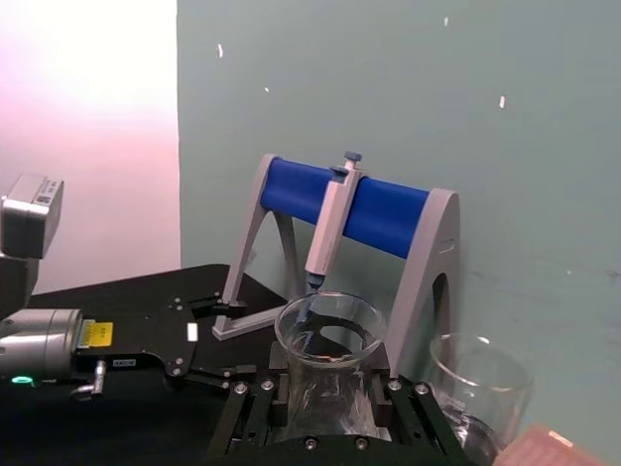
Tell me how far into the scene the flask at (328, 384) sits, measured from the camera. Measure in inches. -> 5.5 inches
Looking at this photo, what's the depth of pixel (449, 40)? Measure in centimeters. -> 42.7 centimeters
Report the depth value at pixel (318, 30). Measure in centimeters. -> 58.5 centimeters
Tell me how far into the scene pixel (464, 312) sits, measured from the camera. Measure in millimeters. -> 453 millimeters
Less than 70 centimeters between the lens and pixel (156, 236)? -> no
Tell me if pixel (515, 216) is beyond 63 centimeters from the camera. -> no
